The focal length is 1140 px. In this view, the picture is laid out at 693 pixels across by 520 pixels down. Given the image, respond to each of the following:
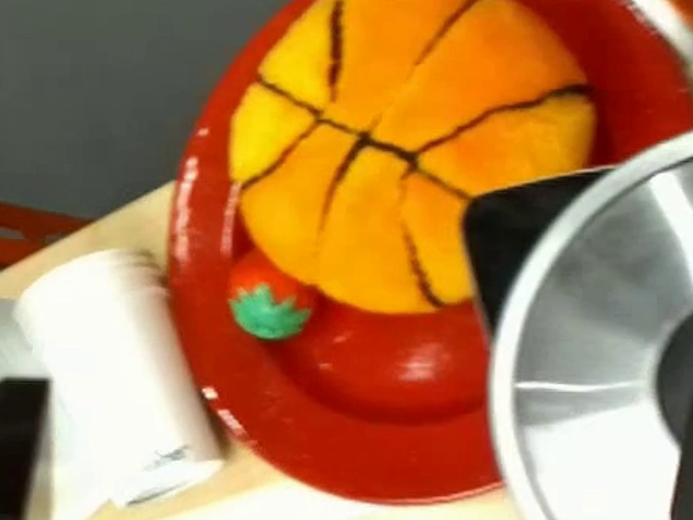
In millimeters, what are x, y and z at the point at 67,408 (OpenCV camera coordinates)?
(-140, 75, 559)

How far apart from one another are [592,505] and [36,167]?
201.5 centimetres

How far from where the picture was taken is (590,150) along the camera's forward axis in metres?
0.48

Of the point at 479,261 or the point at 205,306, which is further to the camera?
the point at 205,306

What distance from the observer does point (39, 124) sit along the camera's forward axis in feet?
7.15

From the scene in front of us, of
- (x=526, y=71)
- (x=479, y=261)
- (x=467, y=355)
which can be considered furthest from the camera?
(x=467, y=355)

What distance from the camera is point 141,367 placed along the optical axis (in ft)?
1.80

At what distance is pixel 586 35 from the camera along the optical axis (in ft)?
1.67

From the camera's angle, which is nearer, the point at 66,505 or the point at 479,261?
the point at 479,261

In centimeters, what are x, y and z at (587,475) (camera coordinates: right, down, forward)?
(5.4, 4.9, 27.2)

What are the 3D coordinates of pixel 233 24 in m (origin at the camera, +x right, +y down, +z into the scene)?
(-0.197, -0.404, 1.971)

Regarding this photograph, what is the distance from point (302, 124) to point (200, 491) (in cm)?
22.0

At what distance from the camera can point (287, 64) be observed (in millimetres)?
480

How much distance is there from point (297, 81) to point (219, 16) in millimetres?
1575

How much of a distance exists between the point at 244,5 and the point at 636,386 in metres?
1.78

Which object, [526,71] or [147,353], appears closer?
[526,71]

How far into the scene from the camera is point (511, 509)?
1.676ft

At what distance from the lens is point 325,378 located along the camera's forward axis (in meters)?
0.56

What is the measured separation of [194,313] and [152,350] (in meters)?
0.03

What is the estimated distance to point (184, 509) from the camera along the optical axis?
1.938 feet

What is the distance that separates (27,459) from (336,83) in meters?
0.35

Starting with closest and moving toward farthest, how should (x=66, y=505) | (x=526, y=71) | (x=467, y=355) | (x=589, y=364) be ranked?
(x=589, y=364) → (x=526, y=71) → (x=467, y=355) → (x=66, y=505)

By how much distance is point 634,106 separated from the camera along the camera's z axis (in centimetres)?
49.5
